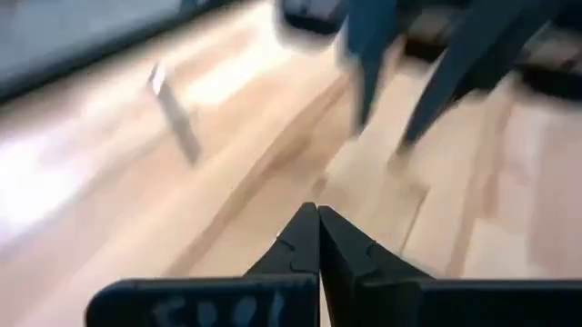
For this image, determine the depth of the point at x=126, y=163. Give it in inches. Approx. 9.7 in.
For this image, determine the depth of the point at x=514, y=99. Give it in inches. Approx. 14.7 in.
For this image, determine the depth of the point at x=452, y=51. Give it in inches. Approx. 5.1 in.
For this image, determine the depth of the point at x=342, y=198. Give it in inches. Approx. 9.8 in.
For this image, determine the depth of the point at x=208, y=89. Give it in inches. Approx. 12.5 in.
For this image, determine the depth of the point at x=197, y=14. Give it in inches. Approx. 16.0 in.
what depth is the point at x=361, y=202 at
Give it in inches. Approx. 9.7 in.
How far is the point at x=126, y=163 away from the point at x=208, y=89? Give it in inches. Approx. 4.7 in.
